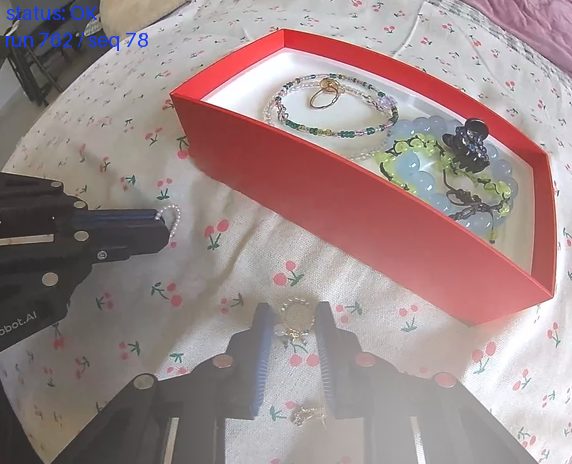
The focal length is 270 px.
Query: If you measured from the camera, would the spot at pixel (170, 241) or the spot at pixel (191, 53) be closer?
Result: the spot at pixel (170, 241)
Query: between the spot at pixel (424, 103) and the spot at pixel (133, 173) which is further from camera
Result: the spot at pixel (133, 173)
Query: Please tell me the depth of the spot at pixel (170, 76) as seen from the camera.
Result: 19.9 cm
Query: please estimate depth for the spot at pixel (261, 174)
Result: 11.3 cm
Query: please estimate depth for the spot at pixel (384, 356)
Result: 10.3 cm
